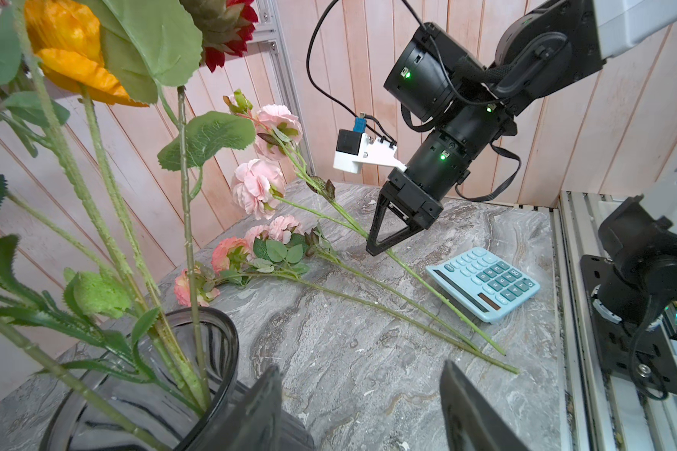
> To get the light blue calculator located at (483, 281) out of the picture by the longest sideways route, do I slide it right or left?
Left.
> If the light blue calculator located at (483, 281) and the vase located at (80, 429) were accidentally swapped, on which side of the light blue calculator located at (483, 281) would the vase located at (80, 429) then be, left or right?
Right.
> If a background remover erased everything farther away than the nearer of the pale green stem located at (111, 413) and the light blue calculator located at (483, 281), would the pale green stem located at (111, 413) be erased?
No.
